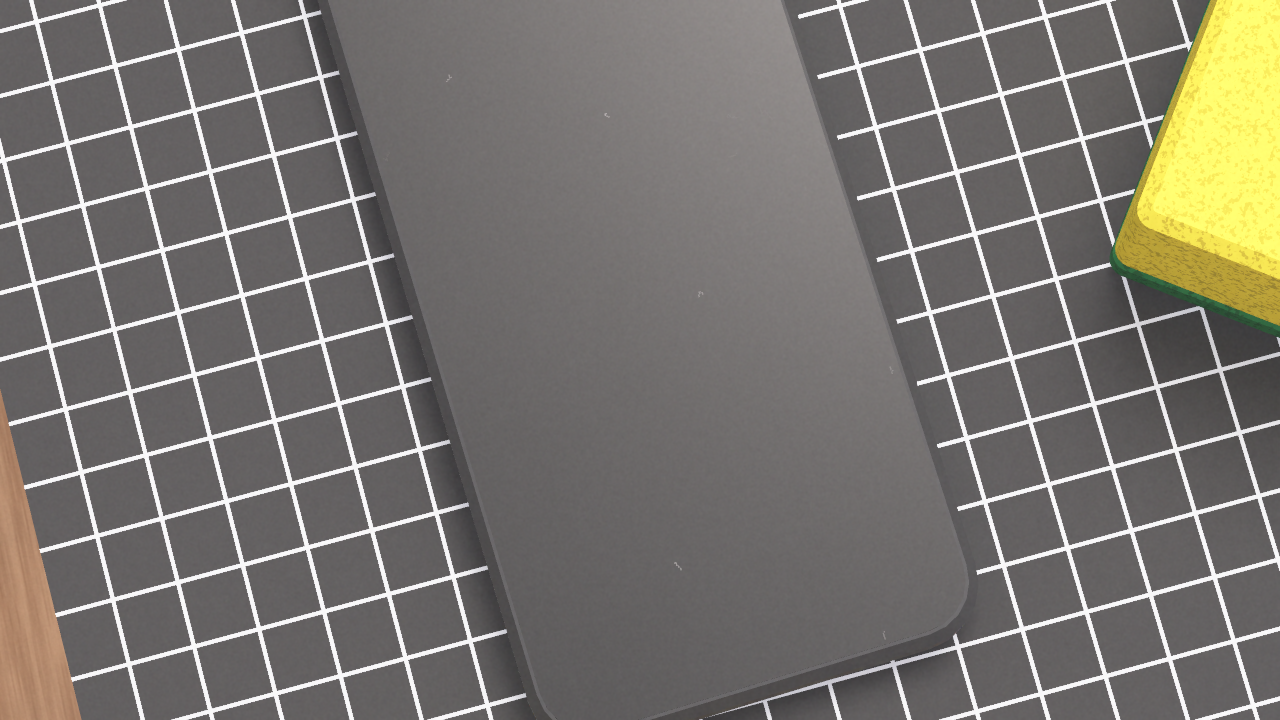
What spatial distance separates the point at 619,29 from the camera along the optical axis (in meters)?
0.579

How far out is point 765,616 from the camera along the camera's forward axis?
1.847 ft

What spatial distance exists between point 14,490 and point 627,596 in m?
0.883

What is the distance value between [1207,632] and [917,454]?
51 mm

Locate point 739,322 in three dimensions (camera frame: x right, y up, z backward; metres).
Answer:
(0.015, 0.006, -0.571)

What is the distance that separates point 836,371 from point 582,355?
3.8cm

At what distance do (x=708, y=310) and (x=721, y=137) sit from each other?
26mm

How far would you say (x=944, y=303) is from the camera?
1.903 ft

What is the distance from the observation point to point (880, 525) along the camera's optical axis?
1.855 feet

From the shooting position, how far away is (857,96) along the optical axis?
1.922ft

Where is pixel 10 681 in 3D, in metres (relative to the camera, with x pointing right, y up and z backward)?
(-0.229, -0.117, -1.404)

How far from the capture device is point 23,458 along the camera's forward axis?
0.575m

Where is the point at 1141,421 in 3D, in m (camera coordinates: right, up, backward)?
(0.075, -0.009, -0.577)

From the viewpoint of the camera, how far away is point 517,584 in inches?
22.19

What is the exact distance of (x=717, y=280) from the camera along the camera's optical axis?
1.877 feet

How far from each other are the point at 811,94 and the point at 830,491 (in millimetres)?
60

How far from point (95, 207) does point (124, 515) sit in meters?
0.047

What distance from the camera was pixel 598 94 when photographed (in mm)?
577
